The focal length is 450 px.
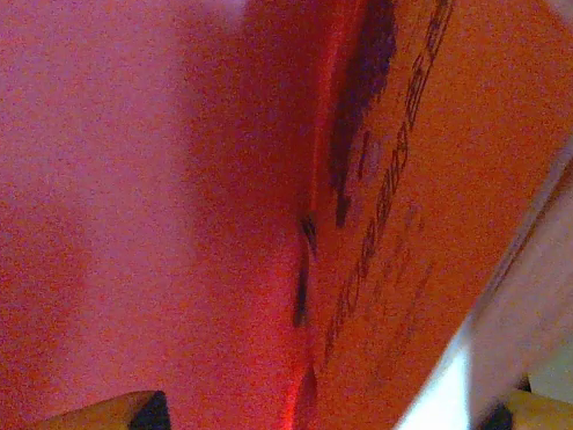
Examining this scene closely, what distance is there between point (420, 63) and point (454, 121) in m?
0.023

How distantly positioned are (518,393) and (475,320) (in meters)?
0.022

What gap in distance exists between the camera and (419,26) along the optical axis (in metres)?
0.102

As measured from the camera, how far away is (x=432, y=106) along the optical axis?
0.091 metres

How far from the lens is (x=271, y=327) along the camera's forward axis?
190 mm

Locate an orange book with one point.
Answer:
[425, 157]

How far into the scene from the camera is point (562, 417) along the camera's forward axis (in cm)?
7.0

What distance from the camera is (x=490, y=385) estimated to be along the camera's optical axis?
0.244 feet

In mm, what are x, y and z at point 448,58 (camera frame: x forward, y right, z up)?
(87, 31, 30)

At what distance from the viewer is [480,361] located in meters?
0.073

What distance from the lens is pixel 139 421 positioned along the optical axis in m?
0.083

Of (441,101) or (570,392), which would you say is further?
(570,392)

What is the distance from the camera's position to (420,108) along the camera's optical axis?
95 millimetres

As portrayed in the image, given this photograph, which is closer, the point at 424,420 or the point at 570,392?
the point at 424,420

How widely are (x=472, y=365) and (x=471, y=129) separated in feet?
0.132

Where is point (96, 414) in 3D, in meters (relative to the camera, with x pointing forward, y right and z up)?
(0.079, -0.033, -0.035)
